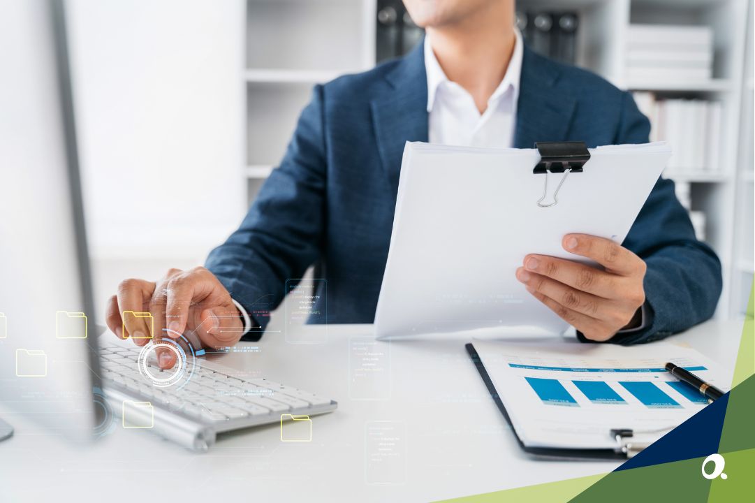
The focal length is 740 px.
**Question:** Please tell me whether the spot at (62, 192) or the paper document near (496, 231) is farther from the camera.
**Answer:** the paper document near (496, 231)

**Question:** Checking: how far is the black binder clip near (559, 163) from the black pen near (695, 381)?
**Answer:** 9.9 inches

**Question:** Checking: how far is the white computer keyboard from my camera right now?
**Answer:** 24.9 inches

**Question:** Distance from camera to the black binder clip near (559, 163): does it exceed 11 inches? Write 1 for yes and 0 for no.
**Answer:** 1

**Question:** So how far is the white computer keyboard near (211, 393) from the paper document near (496, 231)?
**Answer:** 12.3 inches

